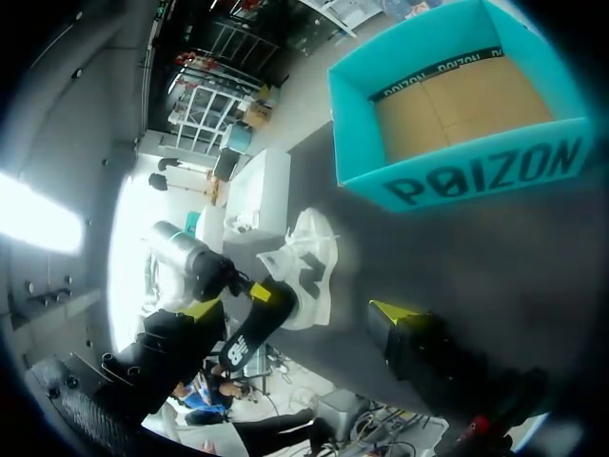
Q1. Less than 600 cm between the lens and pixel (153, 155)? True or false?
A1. true

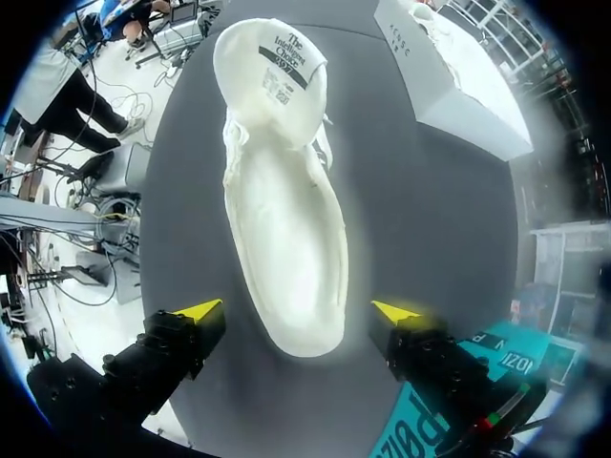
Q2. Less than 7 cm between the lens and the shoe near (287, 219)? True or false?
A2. false

